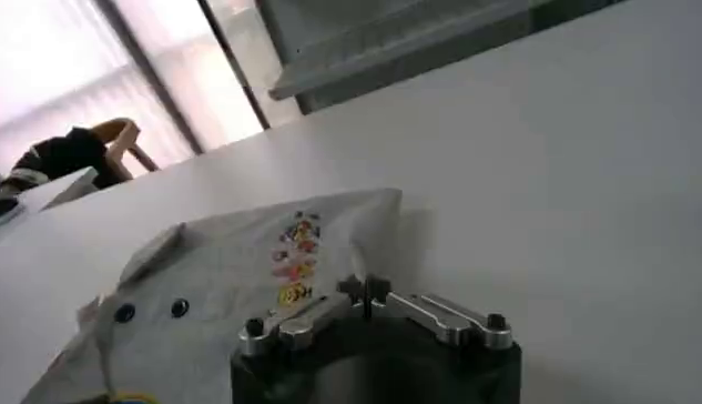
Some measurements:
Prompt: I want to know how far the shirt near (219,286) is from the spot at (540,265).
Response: approx. 22.2cm

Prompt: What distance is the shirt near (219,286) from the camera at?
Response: approx. 27.6cm

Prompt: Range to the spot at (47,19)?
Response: approx. 165.5cm

